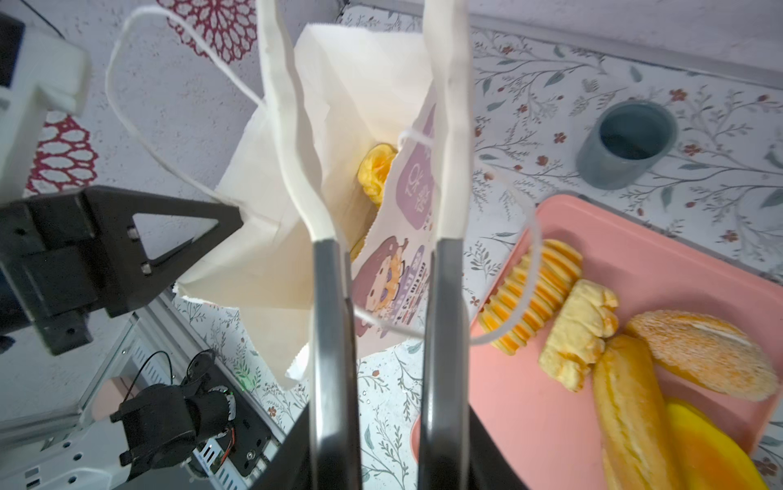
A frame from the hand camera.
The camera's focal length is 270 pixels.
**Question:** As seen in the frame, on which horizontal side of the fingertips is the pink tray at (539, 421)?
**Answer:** right

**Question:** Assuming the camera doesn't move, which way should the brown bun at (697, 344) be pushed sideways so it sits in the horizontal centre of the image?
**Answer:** left

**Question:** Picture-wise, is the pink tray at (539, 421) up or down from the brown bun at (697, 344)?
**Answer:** down

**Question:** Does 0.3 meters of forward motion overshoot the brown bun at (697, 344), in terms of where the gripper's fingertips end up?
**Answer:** yes

